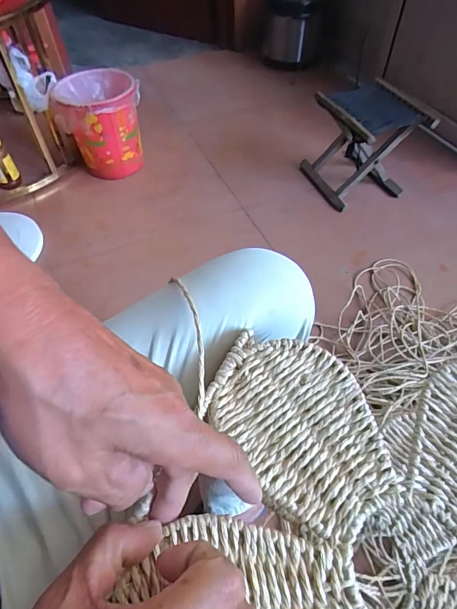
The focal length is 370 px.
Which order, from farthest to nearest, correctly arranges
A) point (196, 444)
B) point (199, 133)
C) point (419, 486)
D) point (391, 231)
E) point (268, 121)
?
point (268, 121) → point (199, 133) → point (391, 231) → point (419, 486) → point (196, 444)

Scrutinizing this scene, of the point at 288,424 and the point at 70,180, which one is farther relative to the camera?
the point at 70,180

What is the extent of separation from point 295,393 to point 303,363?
0.03m

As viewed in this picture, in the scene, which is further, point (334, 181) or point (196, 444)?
point (334, 181)

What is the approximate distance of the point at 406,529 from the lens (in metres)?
0.33

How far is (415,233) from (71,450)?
1122 millimetres

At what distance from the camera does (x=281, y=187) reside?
1.19 m

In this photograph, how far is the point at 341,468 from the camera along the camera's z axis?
0.26 m

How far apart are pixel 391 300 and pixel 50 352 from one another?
87.5 cm

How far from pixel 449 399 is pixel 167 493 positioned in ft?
0.72

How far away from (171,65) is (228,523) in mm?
1934

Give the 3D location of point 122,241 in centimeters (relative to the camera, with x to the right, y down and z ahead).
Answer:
(-31.1, -18.5, 109.8)

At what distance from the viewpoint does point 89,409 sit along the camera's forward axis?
6.40 inches

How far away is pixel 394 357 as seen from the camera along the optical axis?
0.81 meters

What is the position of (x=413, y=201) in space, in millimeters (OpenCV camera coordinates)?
(575, -321, 1164)

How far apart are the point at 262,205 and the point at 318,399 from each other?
92.1cm

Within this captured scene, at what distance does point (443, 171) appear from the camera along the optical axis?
1262 millimetres

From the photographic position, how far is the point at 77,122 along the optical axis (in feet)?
3.54

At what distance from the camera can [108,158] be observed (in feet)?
3.88

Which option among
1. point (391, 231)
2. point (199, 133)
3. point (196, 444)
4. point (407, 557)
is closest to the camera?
point (196, 444)

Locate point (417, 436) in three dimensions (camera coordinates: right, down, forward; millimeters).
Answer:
(137, 96, 272)

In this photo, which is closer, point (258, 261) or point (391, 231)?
point (258, 261)

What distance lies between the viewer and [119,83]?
3.759 ft
